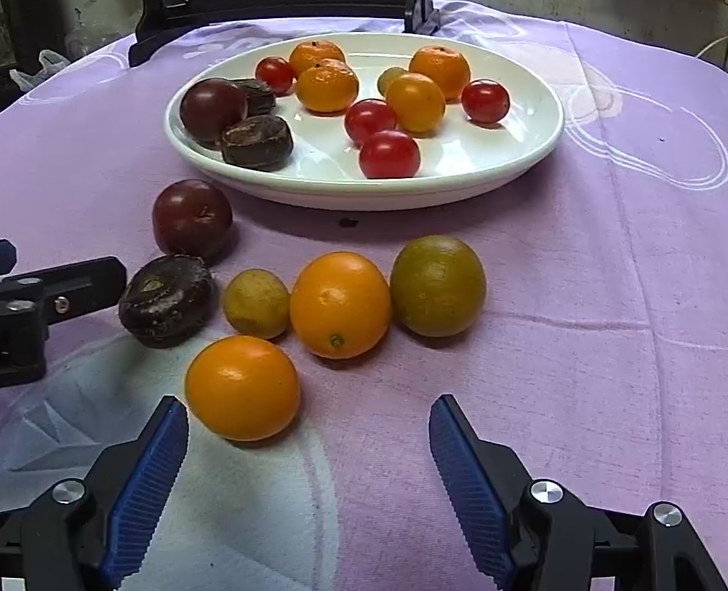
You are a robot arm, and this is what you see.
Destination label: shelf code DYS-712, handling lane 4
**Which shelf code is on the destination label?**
DYS-712

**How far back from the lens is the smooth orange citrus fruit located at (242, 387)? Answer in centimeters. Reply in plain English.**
The picture puts the smooth orange citrus fruit located at (242, 387) at a depth of 13 cm.

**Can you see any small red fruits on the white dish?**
Yes, there are small red fruits on the white dish.

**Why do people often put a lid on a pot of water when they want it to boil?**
The lid traps heat and steam, so the water boils sooner.

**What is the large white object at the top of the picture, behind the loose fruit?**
A white plate

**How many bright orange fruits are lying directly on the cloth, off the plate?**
Two

